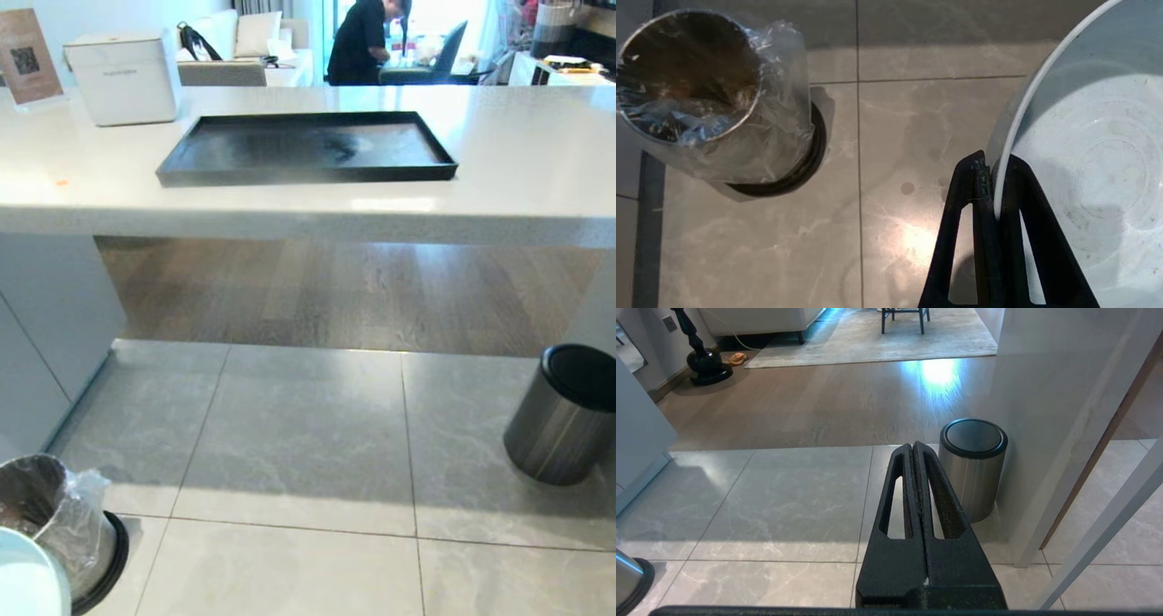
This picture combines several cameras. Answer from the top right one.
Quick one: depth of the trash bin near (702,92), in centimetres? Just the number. 76.0
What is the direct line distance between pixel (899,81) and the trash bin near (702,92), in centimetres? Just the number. 35.6
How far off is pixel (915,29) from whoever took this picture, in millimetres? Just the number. 945
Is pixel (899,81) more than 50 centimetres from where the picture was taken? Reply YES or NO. YES.
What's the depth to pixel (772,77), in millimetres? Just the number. 619
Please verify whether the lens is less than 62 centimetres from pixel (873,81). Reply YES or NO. NO.
